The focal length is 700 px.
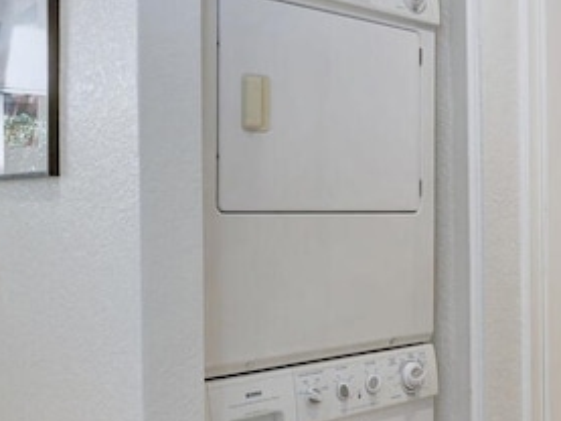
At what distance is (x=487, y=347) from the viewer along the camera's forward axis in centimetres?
173

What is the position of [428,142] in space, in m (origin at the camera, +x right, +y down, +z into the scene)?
(0.34, -0.16, 1.73)

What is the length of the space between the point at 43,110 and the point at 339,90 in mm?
613

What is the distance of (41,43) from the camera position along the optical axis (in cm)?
135

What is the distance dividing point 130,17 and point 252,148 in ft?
1.17

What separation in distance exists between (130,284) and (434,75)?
3.26 feet

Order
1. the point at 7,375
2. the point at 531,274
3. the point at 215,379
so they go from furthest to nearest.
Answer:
the point at 531,274
the point at 7,375
the point at 215,379

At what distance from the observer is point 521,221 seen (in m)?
1.83

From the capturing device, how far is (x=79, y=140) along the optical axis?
1.26m

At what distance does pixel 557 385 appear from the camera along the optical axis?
188 centimetres

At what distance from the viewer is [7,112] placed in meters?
1.50

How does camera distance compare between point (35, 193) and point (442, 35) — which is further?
point (442, 35)

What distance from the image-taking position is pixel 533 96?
73.4 inches

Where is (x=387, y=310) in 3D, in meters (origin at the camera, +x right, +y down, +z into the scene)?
(0.24, 0.23, 1.63)

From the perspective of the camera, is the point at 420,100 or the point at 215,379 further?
the point at 420,100

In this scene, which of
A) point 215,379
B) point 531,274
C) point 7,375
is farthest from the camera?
point 531,274

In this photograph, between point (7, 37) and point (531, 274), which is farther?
point (531, 274)

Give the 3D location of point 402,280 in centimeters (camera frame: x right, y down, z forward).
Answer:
(27, 16, 165)

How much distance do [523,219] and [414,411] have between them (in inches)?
21.8

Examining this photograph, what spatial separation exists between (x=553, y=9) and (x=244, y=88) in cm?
99

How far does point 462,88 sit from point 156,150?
909mm

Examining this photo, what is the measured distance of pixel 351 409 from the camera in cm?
151

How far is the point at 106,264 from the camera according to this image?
1.18 m
